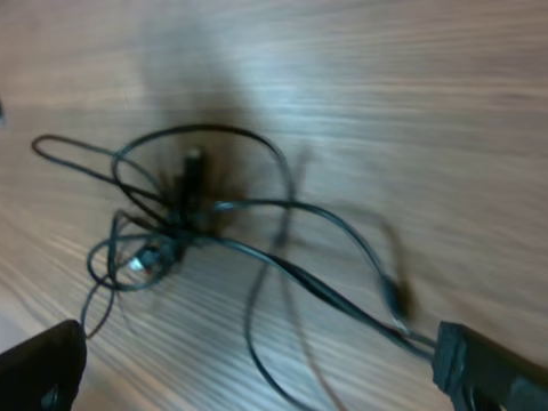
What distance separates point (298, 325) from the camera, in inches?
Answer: 8.7 in.
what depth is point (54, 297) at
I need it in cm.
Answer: 39.0 cm.
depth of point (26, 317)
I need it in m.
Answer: 0.431 m.
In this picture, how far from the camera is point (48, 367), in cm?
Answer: 7.7 cm.
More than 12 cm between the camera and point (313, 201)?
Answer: Yes.
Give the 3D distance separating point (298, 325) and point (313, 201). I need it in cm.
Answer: 7.4 cm.
